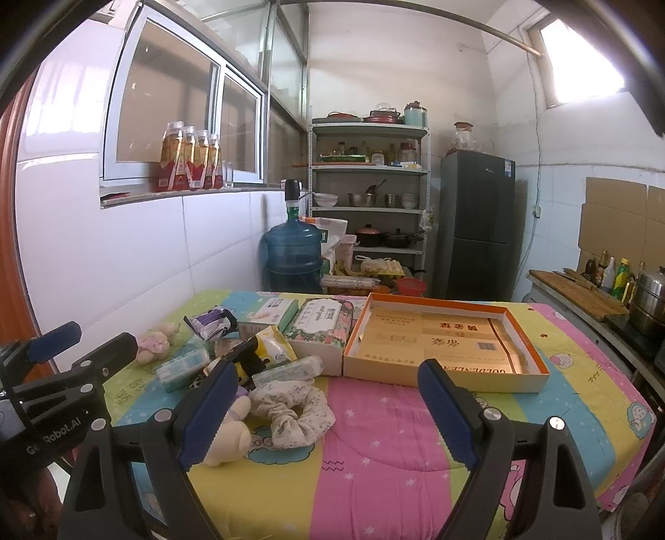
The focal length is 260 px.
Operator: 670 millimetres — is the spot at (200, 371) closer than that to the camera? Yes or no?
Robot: yes
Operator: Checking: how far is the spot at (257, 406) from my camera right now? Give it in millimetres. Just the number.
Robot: 242
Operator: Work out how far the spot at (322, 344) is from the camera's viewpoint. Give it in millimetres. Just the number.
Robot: 313
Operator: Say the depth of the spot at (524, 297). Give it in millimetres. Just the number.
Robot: 1390
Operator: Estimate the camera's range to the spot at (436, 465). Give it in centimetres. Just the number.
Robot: 19.0
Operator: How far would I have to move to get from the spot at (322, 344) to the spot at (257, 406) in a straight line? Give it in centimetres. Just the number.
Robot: 11.2
